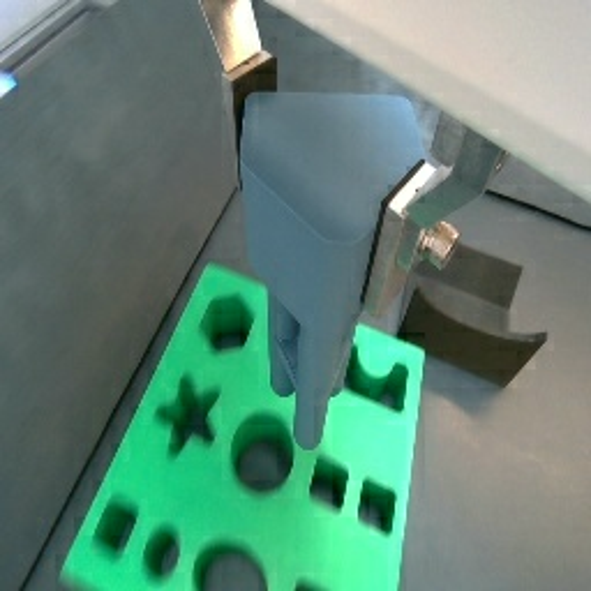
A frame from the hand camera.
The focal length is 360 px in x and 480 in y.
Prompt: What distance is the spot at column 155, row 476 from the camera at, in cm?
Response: Estimated at 28.7 centimeters.

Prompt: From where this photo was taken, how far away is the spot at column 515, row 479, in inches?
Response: About 13.5 inches from the camera.

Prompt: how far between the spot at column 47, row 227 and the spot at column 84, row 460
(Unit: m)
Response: Around 0.162 meters.

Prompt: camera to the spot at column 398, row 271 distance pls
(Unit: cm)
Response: I'd estimate 13.9 centimeters.

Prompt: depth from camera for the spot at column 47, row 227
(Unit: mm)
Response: Depth: 309 millimeters.

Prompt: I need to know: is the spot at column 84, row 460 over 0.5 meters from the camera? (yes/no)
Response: no

